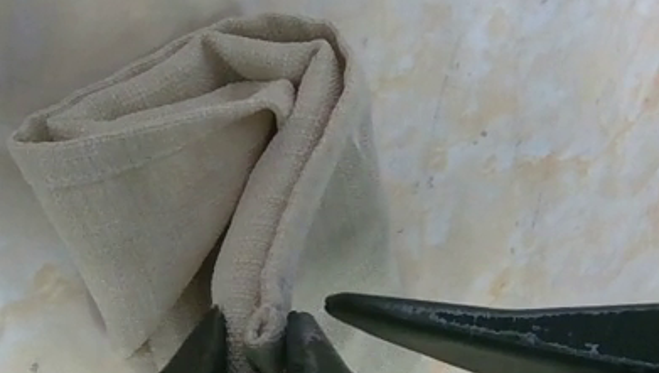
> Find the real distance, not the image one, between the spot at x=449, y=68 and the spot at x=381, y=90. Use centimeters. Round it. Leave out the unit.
3
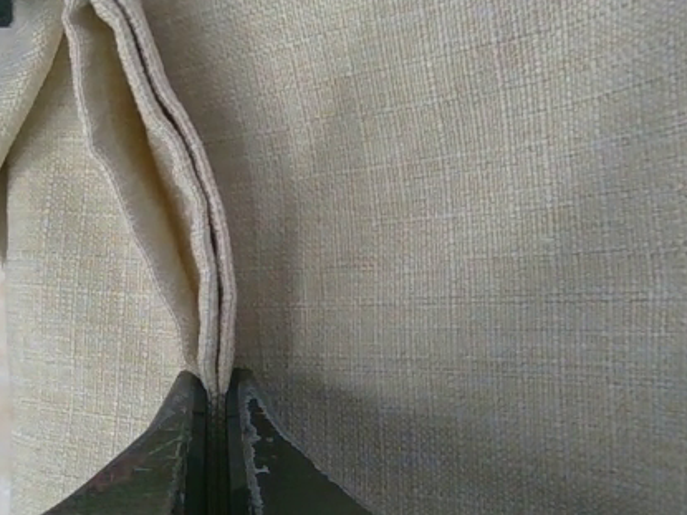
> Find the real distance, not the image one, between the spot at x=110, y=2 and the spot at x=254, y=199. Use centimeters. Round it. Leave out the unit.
5
